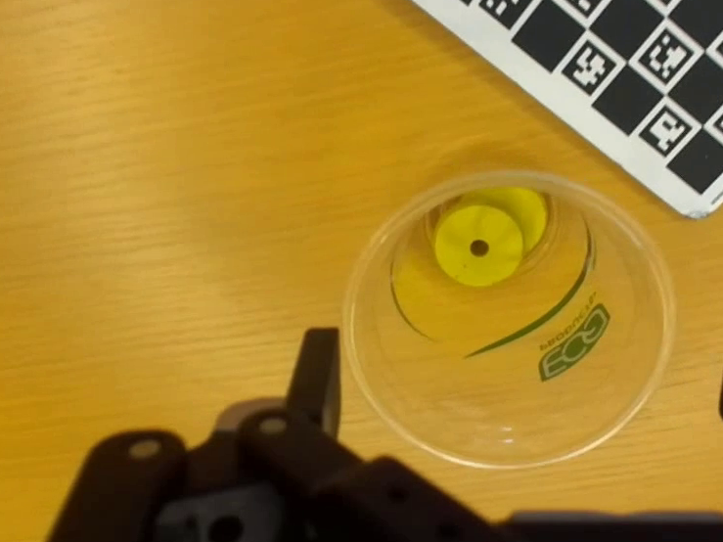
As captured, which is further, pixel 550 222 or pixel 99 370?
pixel 99 370

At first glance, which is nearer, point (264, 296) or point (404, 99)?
point (404, 99)

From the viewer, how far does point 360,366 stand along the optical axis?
335 millimetres

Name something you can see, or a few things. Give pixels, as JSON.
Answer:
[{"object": "small clear cup", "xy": [514, 378]}]

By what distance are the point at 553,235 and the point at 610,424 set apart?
0.099m

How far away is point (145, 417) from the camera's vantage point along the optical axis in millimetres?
374

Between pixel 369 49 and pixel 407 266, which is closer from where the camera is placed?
pixel 369 49

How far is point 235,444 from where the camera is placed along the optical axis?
0.380 ft

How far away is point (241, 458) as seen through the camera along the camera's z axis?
4.45 inches

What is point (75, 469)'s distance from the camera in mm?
394

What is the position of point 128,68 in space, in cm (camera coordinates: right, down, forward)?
(-9.6, -8.4, 30.1)

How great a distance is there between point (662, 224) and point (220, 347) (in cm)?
21.0

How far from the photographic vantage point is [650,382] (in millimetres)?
321

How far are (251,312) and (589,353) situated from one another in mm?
158

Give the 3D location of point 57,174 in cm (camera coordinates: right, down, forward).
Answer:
(-13.5, -4.3, 32.5)

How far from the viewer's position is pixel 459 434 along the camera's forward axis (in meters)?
0.353

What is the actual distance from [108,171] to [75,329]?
3.35 inches

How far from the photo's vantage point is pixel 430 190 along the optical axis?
0.993 ft
